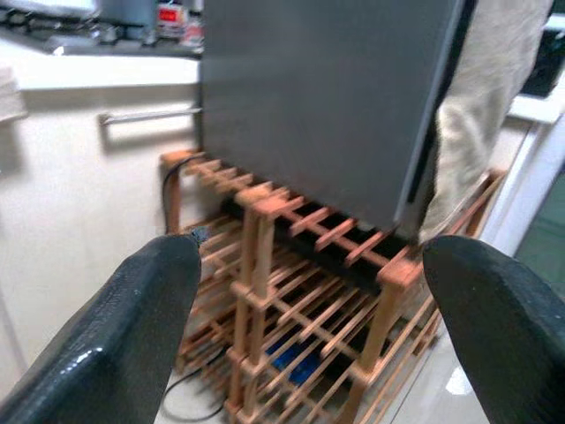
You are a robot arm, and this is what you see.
**Please report the distance between the lens and the spot at pixel x=188, y=254. Reply in plain English.**
I'd say 0.090 m.

**The spot at pixel x=351, y=242 is how far from the camera? Reply in plain English.**
About 0.520 m from the camera.

**How far away from the viewer does the spot at pixel x=512, y=183 sit? Reply in plain English.**
The camera is 0.837 m from the spot at pixel x=512, y=183.

**Less than 0.1 m between the lens and the spot at pixel x=159, y=365? True or false?**
true

**Would you say the spot at pixel x=56, y=85 sits under 1 m away from the camera? True or false?**
true

**How far is the spot at pixel x=92, y=150 from where the picture was taken? Reply in plain English.**
0.559 m, roughly.

**what's the real distance the spot at pixel x=92, y=150 to the spot at pixel x=351, y=242
Reply in plain English.**
Close to 0.422 m.

**How far off is the spot at pixel x=172, y=346 from whoever took this picture? Reply in plain English.**
0.082 m.

